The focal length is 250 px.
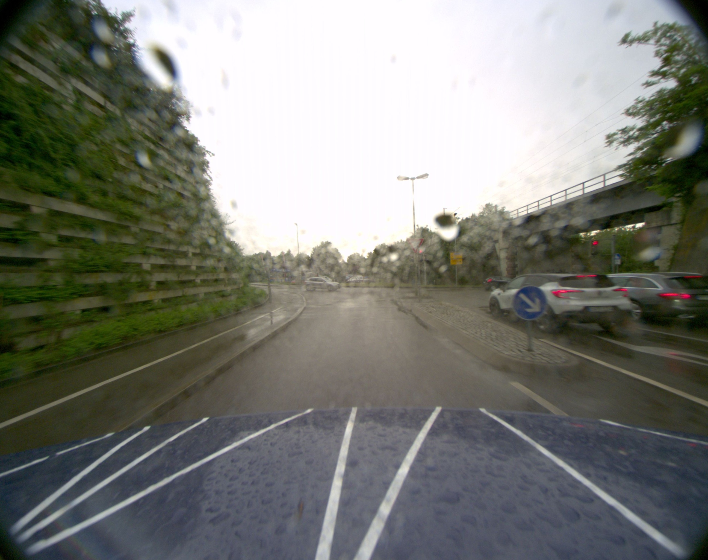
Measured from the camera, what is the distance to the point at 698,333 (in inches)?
257

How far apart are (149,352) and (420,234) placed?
40.6 m

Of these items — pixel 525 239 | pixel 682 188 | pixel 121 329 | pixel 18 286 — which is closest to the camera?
pixel 18 286

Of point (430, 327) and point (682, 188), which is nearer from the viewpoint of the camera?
point (430, 327)

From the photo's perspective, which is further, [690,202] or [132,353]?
[690,202]

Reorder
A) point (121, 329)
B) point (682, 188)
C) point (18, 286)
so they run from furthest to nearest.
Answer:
point (682, 188), point (121, 329), point (18, 286)

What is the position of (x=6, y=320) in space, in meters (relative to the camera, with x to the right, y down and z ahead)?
(-6.22, 0.67, 4.43)

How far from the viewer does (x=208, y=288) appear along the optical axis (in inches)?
428

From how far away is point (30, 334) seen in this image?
4.98 m

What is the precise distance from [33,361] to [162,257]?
4611 mm

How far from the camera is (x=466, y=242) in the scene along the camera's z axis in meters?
39.0

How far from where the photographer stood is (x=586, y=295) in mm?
5684

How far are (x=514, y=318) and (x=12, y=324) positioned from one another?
8946mm

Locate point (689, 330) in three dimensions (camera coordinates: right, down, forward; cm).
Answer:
(927, 131, 690)

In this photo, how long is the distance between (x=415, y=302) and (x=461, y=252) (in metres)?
26.7

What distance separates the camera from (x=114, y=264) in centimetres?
649

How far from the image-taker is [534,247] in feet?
112

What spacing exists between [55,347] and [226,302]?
24.2ft

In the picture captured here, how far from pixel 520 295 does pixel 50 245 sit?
12.0 metres

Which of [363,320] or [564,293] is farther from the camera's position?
[363,320]

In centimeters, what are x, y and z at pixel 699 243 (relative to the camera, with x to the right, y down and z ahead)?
(1441, -163, 1041)

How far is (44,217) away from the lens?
5.70 meters

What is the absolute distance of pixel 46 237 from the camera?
551cm
